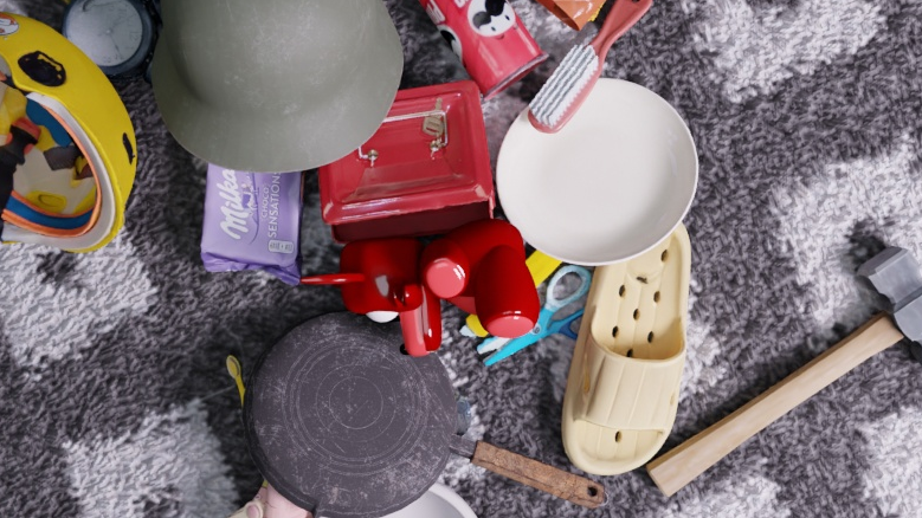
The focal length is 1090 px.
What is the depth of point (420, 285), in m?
0.907
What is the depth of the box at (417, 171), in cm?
100.6
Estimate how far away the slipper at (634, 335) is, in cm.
101.3
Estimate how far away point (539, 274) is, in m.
1.036
